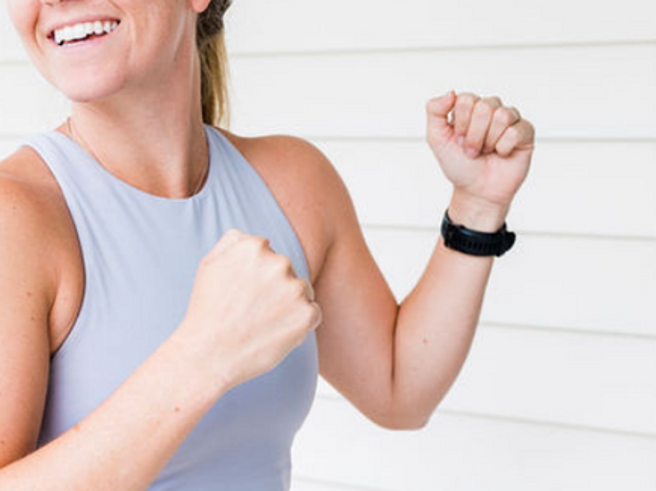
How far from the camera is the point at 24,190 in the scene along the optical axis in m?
1.11

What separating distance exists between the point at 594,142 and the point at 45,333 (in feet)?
3.03

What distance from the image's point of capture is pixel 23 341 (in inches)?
41.2

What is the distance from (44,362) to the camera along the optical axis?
107 centimetres

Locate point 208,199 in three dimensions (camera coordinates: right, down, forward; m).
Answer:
(-0.12, -0.05, 1.27)

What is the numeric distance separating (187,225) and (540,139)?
72 centimetres

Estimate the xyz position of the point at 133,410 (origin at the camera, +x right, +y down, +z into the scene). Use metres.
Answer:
(-0.14, 0.12, 0.97)

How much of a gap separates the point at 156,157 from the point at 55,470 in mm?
385

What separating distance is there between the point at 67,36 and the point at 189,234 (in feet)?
0.71

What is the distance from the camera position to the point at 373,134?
1975 mm

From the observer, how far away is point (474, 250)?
140cm

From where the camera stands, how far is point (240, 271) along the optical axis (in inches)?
38.9

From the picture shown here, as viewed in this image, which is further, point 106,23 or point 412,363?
point 412,363

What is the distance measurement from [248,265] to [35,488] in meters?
0.23

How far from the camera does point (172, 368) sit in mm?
973

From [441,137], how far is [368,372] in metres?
0.29

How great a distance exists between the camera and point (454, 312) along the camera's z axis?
1.41 m

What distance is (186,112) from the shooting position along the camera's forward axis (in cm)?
128

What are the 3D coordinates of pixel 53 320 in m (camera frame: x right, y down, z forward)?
(-0.23, 0.06, 1.10)
